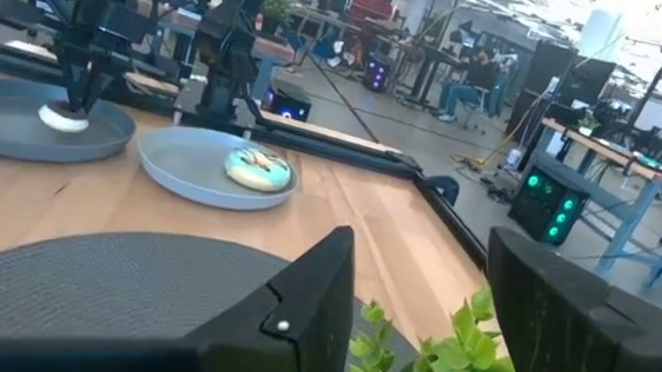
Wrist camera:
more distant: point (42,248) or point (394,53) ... point (394,53)
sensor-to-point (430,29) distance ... 4.5m
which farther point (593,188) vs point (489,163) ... point (489,163)
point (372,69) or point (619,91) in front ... point (619,91)
